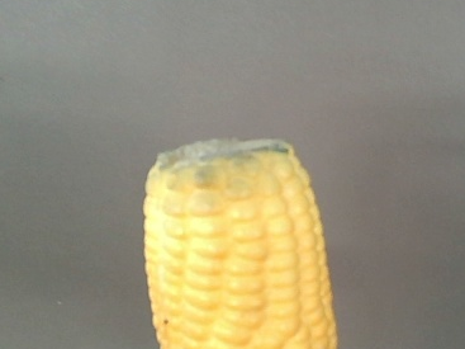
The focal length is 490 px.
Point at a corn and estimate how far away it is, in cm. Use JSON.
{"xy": [236, 262], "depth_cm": 10.2}
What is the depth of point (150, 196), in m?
0.106
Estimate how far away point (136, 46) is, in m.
0.268
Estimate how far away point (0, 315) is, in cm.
32.9
